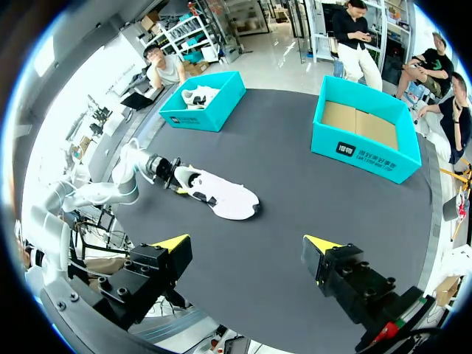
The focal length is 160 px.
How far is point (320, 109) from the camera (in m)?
0.414
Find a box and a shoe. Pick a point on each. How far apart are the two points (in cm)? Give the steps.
Box: pixel (369, 134), depth ≈ 43.7 cm
Shoe: pixel (230, 200), depth ≈ 44.1 cm
Difference across the image ≈ 56.9 cm
Depth difference = 44.1 − 43.7 = 0.4 cm
Straight-line distance = √(difference across the image² + depth difference²) = √(56.9² + 0.4²) = 56.9 cm
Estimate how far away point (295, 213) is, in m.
0.431
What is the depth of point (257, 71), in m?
2.200
